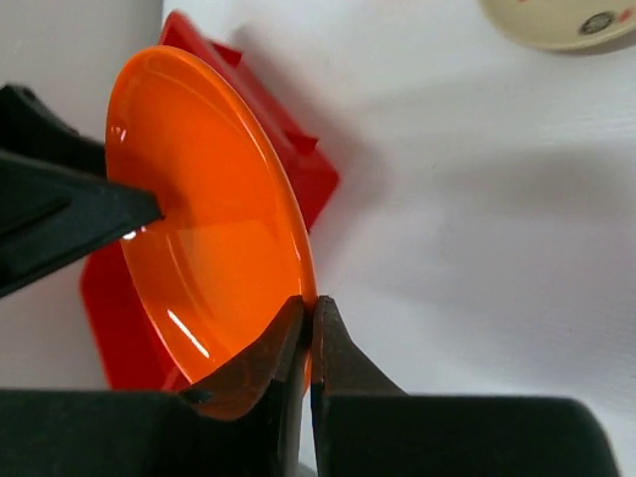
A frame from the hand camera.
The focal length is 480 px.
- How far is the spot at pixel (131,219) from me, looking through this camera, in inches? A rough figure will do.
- approx. 8 in
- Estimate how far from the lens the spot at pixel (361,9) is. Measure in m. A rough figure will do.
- approx. 0.42 m
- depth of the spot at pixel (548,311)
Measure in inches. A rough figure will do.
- approx. 11 in
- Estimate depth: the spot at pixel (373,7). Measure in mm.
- approx. 409 mm
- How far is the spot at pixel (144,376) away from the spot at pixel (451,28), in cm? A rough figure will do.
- approx. 55 cm
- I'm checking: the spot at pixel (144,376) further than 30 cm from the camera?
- yep
